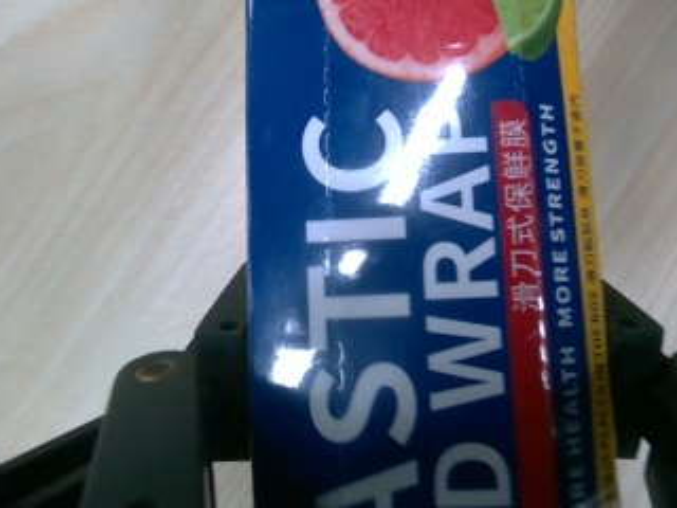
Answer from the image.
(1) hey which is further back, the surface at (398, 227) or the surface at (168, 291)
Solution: The surface at (168, 291)
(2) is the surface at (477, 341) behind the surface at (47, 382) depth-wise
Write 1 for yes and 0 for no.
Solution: 0
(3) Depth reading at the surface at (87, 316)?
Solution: 0.108 metres
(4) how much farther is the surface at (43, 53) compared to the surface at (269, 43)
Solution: 0.052 metres
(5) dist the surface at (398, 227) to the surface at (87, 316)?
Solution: 0.083 metres
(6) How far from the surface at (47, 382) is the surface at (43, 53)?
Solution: 0.078 metres
